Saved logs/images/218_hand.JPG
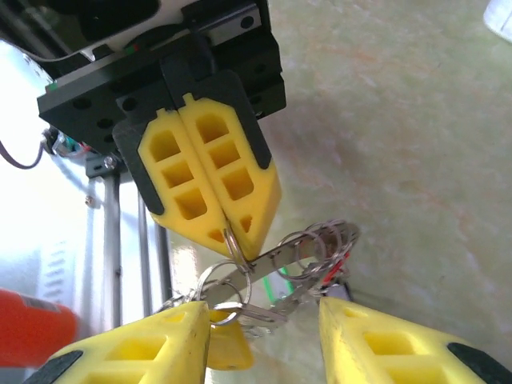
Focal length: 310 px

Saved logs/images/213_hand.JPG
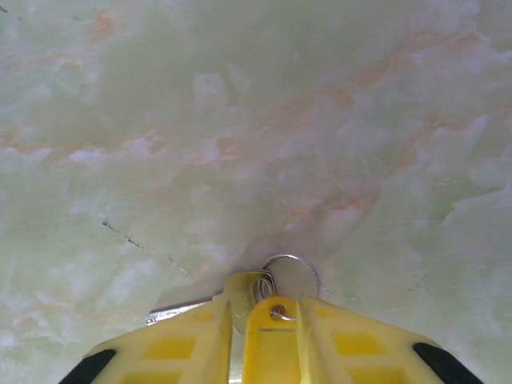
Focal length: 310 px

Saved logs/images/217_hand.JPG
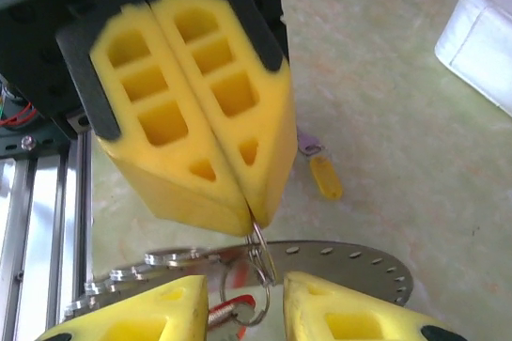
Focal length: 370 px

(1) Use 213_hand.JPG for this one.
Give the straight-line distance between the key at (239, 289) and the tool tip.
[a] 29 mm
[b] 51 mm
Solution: a
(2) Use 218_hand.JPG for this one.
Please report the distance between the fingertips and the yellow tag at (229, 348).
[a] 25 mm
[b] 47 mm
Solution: b
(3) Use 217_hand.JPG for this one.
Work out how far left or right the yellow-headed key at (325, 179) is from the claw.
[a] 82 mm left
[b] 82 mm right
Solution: b
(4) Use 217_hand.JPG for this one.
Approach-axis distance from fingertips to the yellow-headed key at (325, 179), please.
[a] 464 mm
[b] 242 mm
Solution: b
